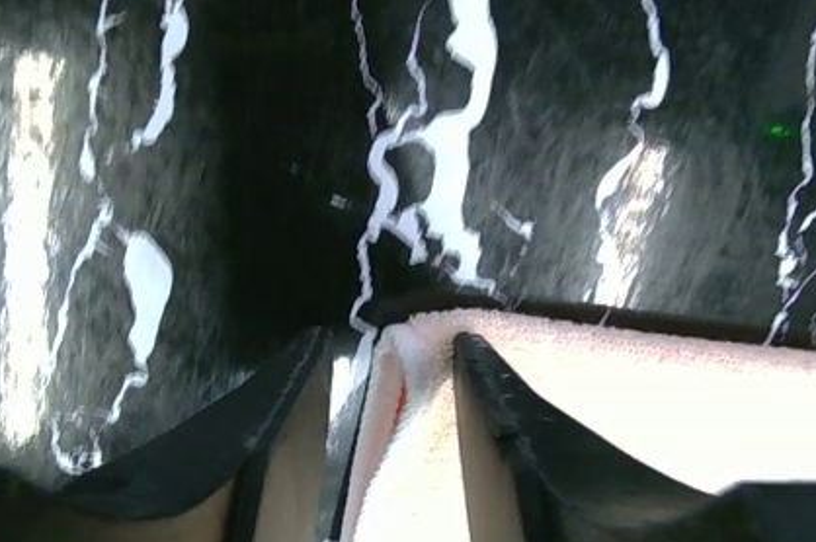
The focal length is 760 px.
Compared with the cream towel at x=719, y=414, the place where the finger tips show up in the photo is higher.
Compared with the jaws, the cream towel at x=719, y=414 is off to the right.
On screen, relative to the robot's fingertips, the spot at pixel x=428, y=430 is lower.
